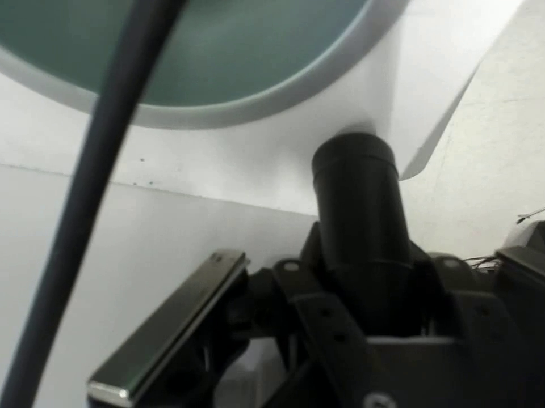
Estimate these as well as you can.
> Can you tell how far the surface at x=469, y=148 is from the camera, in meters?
1.375 meters
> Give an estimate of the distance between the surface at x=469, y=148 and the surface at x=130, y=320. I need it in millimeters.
1429 millimeters
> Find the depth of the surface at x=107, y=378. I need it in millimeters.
81 millimeters
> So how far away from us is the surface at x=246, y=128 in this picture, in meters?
0.160 meters
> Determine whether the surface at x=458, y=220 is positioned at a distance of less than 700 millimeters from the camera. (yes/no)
no
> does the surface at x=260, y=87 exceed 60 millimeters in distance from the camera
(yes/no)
yes
